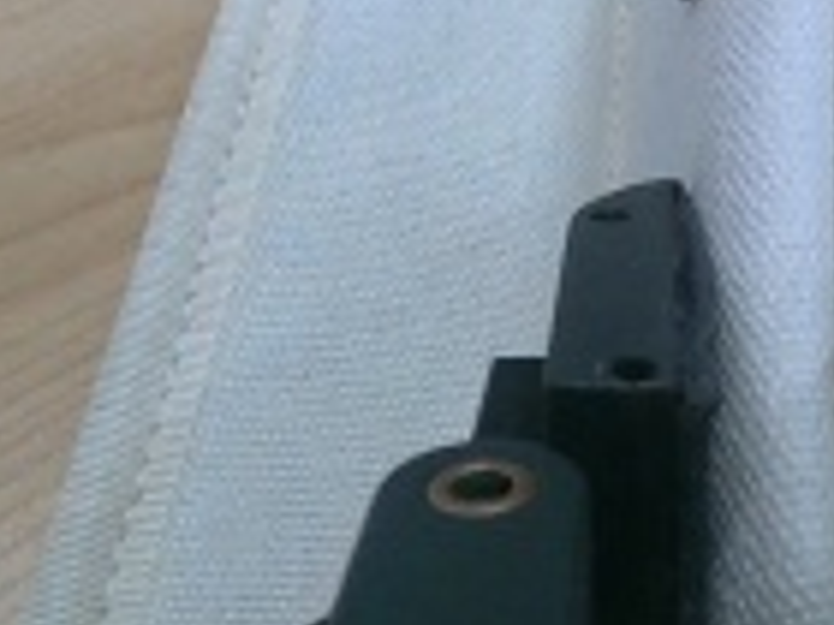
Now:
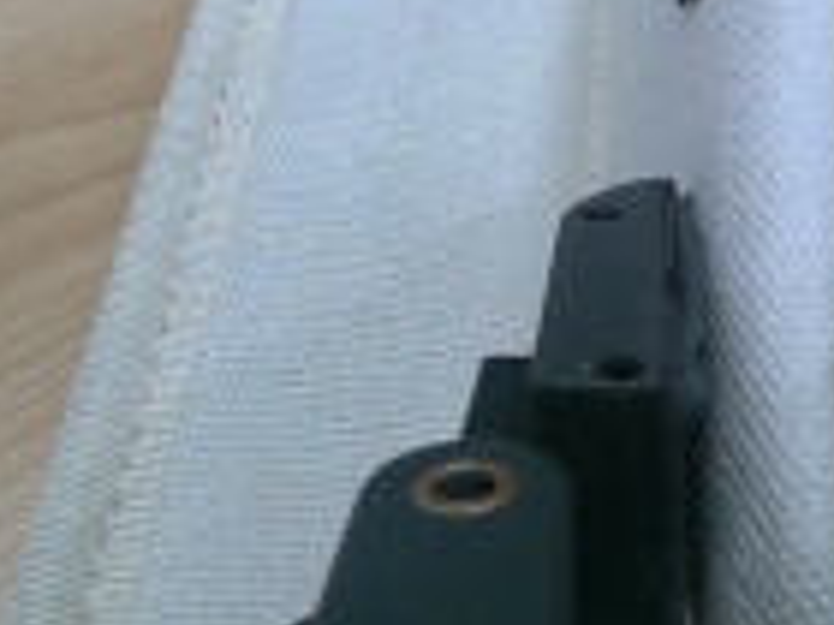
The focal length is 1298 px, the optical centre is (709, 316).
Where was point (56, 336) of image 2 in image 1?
[117, 332]
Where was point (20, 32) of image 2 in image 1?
[81, 36]
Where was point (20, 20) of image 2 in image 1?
[80, 25]
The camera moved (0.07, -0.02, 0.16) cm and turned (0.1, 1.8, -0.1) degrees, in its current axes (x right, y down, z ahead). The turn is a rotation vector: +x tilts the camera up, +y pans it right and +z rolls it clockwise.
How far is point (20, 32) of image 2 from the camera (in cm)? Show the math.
Match in image 1: (81, 36)
Lens distortion: small
With the camera's turn undone = (81, 36) rotated by (-0.1, -1.8, 0.1) degrees = (31, 33)
Shift in x = 31 - 20 = 11 px
Pixels from centre = 31 - 709 = -678 px
Depth = (focal length * move right - pixels from centre * move ahead) / shift = (1298 * 0.07 - (-678) * 0.16) / 11 = (90.86 - (-108.48)) / 11 = 199.34 / 11 = 18.1 cm
